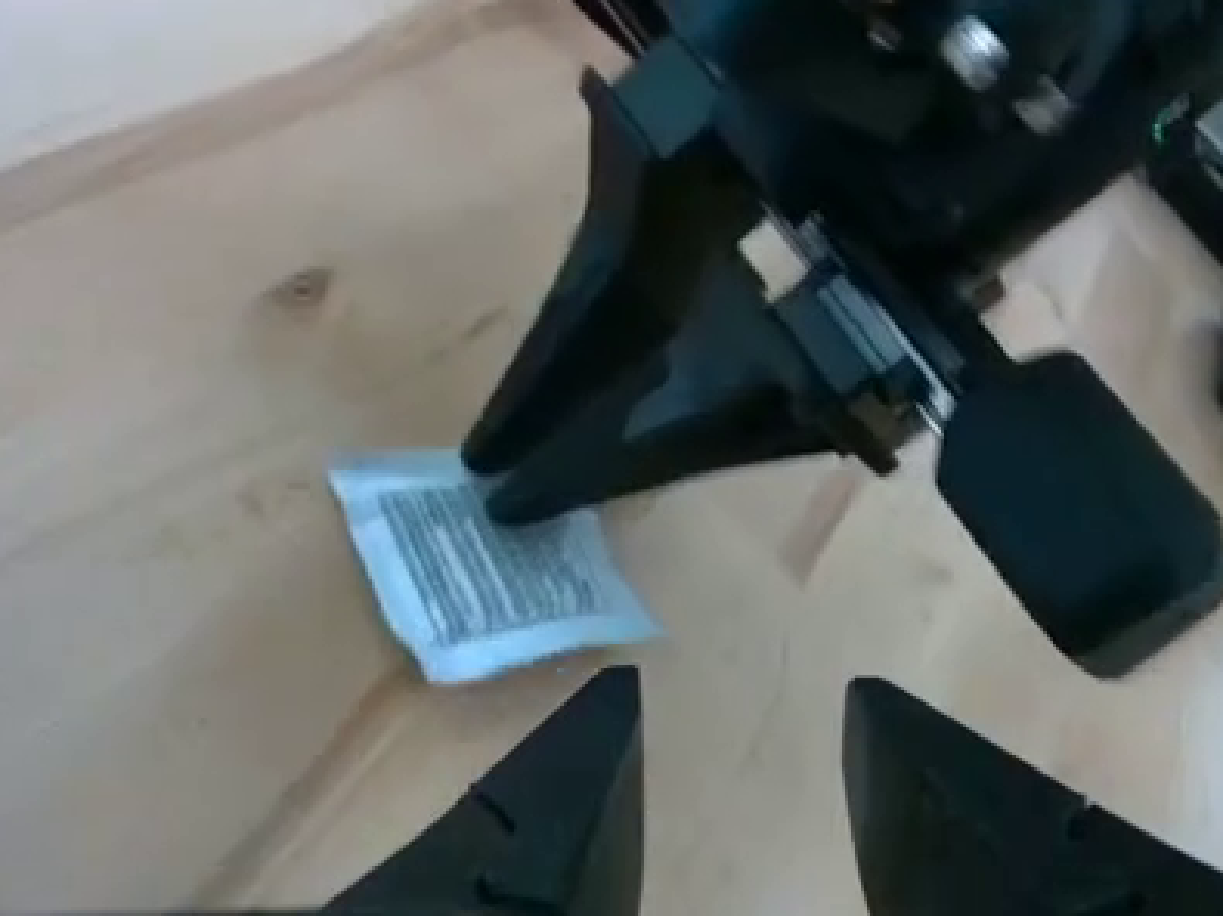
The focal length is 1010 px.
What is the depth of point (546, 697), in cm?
19.7
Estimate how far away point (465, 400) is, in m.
0.22
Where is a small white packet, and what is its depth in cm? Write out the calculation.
Location: (503, 595)
Edge pixels: (452, 454), (536, 660)
Apparent size = √((536 − 452)² + (660 − 454)²) = 222 px
True size ≈ 4.7 cm
Depth = focal length × true size / apparent size = 1010 × 4.7 / 222 = 21.4 cm
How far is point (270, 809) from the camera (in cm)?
16.0
